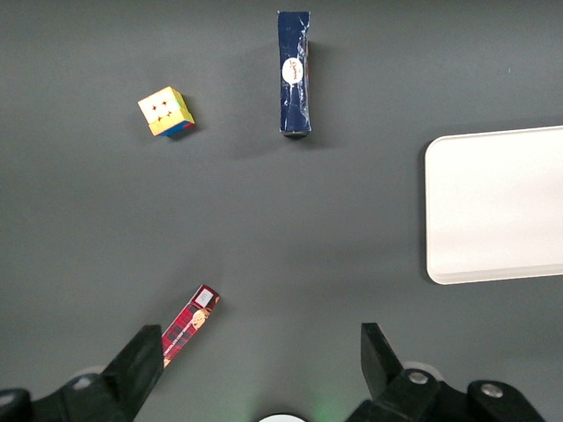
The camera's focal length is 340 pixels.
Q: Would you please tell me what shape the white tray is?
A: The white tray is a rectangle with rounded corners.
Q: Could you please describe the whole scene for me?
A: A few items are spread out on a plain grey surface, seen from above. A small colourful puzzle cube and a dark blue shiny package are near the top, a white tray is on the right, and a red plaid box lies at the lower left. Black gripper parts reach in from the bottom corners, with a bit of a white round object between them.
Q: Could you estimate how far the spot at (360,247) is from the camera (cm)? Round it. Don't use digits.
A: sixty-two centimetres
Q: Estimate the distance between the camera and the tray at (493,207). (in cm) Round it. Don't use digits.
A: sixty centimetres
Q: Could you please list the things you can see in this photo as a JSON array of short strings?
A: ["puzzle cube", "dark blue shiny package", "white tray", "red plaid box", "black gripper fingers", "partly visible white round object", "grey surface"]
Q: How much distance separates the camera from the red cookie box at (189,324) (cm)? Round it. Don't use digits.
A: fifty-six centimetres
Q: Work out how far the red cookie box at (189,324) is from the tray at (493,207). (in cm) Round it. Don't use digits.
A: fifty-six centimetres
